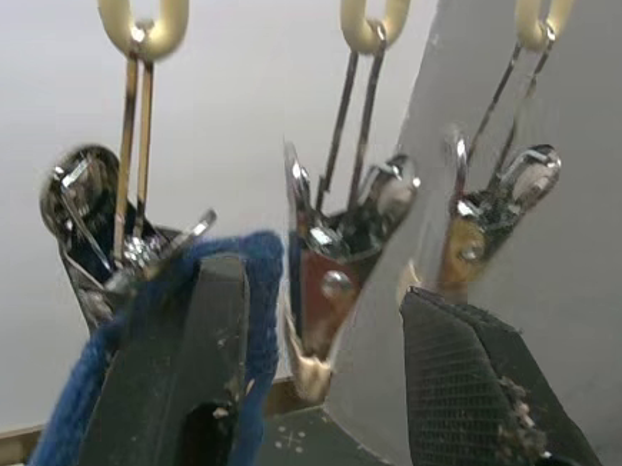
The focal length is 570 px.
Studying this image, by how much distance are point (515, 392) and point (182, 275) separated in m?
0.048

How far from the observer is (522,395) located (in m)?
0.069

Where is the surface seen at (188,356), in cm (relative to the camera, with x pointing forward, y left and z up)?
(6.6, 1.5, -1.5)

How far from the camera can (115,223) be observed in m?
0.089

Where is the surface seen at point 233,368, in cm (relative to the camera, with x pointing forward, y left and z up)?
(6.6, 0.9, -1.6)

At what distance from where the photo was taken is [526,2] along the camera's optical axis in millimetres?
125

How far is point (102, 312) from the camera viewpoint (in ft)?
0.261

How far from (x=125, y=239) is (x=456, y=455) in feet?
0.188

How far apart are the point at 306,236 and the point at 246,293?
4.5 cm

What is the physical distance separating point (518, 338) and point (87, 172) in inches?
2.76

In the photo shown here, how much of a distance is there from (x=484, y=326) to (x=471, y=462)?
1.9cm

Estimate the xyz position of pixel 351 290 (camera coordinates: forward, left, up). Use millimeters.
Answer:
(125, -9, -13)

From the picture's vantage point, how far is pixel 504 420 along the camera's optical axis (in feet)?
0.218

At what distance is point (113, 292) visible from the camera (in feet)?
0.260

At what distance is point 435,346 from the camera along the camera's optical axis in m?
0.089

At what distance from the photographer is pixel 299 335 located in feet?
0.410

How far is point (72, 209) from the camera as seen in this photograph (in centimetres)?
8.6
